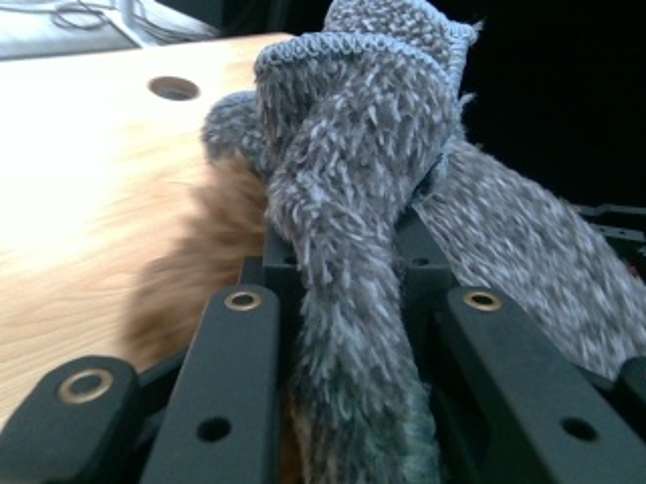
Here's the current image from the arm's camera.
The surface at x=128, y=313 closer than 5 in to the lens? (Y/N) N.
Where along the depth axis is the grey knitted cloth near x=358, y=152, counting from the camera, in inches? 3.7 in.
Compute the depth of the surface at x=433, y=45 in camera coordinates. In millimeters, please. 113 mm.
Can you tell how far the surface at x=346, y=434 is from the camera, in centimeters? 6.9 cm.
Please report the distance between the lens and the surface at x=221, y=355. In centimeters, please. 6.3 cm.
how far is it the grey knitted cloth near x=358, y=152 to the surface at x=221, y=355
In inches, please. 2.1 in.
